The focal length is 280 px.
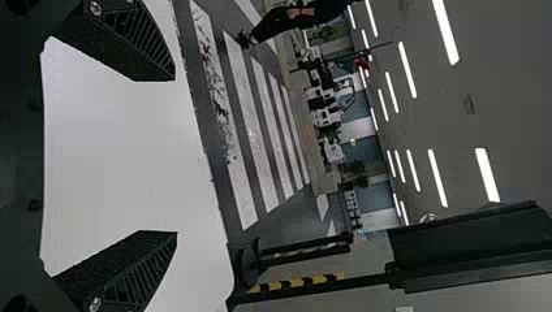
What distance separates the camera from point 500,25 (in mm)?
2649

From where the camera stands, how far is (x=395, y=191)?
13161 millimetres

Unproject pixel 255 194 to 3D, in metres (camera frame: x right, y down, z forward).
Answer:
(-0.267, 0.431, 3.077)

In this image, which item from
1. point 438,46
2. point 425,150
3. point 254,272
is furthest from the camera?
point 425,150

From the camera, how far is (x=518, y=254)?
4.107 ft

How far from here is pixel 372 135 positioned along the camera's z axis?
1488.6cm

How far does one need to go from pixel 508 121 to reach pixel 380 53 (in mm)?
6248

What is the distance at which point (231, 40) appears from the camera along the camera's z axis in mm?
3565

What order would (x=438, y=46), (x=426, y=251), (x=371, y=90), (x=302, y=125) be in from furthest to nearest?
(x=371, y=90)
(x=302, y=125)
(x=438, y=46)
(x=426, y=251)

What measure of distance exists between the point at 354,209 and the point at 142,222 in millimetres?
15298

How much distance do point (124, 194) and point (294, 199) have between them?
4.374 m

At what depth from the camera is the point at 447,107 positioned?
4.480m

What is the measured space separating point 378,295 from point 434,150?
4.480 metres

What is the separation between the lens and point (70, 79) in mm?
395

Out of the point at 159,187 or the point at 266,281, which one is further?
the point at 266,281

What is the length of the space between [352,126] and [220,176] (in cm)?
1368.1

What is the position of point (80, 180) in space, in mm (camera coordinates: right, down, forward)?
(-264, 33, 370)

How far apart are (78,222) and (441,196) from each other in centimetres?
667.3

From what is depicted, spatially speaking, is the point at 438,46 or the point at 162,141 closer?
the point at 162,141

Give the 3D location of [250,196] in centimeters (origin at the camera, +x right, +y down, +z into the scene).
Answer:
(-30.7, 43.6, 292.2)

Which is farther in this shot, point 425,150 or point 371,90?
point 371,90

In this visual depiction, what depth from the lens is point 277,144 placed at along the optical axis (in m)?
4.523

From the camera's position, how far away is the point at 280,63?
6611 mm
